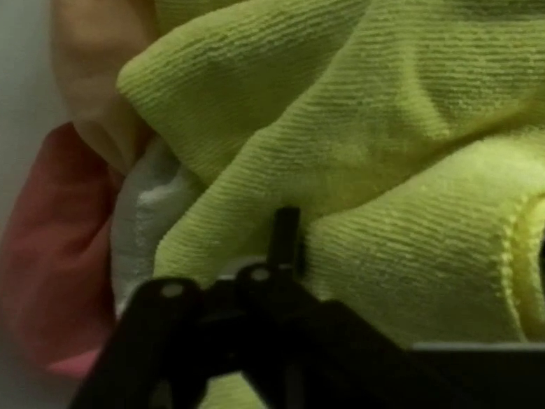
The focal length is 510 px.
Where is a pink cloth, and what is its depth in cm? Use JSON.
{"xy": [52, 292], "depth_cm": 18.6}
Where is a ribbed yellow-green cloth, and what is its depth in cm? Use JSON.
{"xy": [406, 59], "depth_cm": 12.9}
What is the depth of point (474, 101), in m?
0.13
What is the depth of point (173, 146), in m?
0.16
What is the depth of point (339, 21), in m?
0.14
